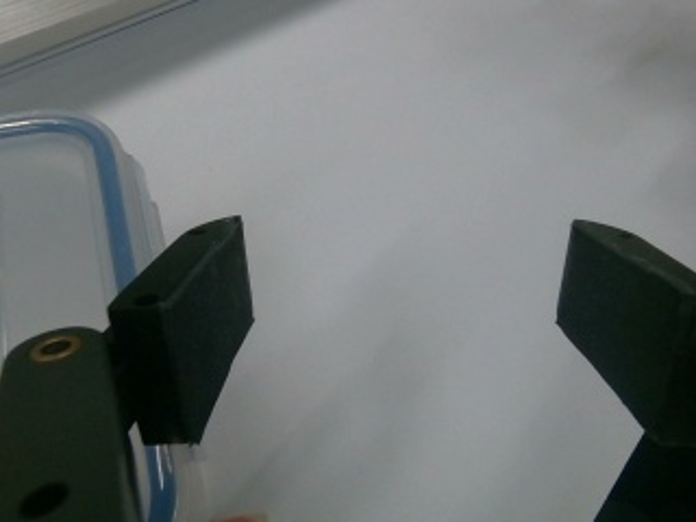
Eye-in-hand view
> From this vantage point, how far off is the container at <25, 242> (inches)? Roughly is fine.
7
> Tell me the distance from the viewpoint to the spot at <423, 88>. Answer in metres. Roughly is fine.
0.26
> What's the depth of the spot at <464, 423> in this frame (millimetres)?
164
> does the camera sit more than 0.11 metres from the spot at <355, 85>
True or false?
true
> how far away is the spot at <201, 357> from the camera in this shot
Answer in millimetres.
85
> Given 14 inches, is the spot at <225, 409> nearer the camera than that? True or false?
true
